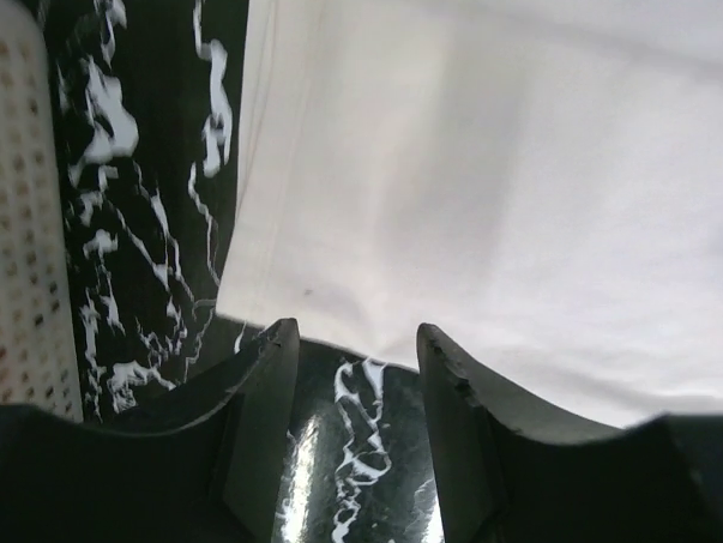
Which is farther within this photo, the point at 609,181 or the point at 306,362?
the point at 306,362

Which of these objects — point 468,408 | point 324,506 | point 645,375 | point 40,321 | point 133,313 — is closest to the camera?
point 468,408

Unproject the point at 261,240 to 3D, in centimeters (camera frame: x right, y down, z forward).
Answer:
(-4.6, -1.4, 21.6)

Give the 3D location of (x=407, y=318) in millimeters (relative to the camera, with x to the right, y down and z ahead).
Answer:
(21, 21, 212)

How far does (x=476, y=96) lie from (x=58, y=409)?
0.842ft

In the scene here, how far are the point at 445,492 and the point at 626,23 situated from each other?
160mm

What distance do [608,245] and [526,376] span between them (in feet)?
0.222

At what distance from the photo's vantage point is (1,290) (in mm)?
191

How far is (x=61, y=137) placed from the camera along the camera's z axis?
8.65 inches

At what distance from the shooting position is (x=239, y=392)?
0.088 metres

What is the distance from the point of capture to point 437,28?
170 millimetres

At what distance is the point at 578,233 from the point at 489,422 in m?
0.132

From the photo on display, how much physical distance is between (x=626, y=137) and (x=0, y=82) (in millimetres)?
233

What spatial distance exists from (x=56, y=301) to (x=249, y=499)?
0.192 meters

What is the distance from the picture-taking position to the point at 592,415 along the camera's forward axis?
0.683 feet

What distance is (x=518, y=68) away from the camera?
0.169 meters

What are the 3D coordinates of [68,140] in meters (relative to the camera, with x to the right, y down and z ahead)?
(-0.138, -0.062, 0.220)

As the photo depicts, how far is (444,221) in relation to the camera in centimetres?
19.4

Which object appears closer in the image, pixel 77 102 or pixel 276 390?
pixel 276 390

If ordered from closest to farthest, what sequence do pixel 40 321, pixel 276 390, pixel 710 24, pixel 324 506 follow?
1. pixel 276 390
2. pixel 710 24
3. pixel 40 321
4. pixel 324 506

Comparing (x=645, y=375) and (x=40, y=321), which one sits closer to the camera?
(x=645, y=375)

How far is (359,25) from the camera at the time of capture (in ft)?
0.575

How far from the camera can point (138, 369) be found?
0.262 meters
